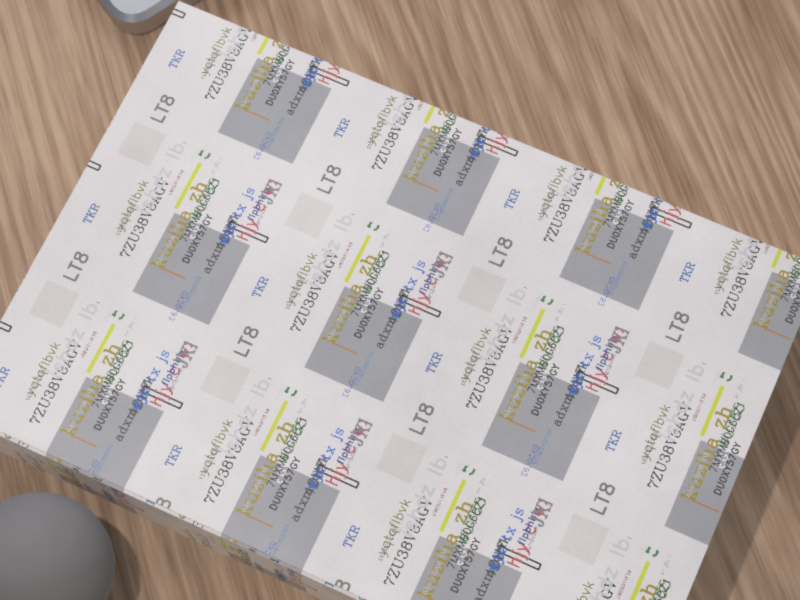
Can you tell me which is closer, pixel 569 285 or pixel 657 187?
pixel 569 285

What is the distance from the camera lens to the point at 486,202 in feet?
1.864

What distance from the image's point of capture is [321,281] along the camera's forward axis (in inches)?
22.07

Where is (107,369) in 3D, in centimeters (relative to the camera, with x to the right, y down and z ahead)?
(-8.5, 2.0, 55.3)

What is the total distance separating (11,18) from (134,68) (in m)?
0.045

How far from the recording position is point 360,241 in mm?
565

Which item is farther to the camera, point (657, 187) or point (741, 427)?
point (657, 187)

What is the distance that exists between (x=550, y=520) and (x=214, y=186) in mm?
142

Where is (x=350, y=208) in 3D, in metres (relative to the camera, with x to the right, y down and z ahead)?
(-0.015, -0.027, 0.568)

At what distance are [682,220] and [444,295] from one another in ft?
0.245

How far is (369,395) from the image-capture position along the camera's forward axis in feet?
1.801

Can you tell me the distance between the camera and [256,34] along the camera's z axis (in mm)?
588

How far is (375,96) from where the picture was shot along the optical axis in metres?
0.580

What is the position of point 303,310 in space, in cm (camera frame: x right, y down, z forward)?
(-2.8, 0.3, 55.8)

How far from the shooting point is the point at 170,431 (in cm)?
54.6

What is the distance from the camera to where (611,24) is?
2.034 ft

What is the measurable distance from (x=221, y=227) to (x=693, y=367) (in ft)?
0.476

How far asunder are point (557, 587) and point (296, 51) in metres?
0.183

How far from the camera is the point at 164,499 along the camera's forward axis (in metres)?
0.540

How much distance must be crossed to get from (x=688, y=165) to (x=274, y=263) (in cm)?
13.9
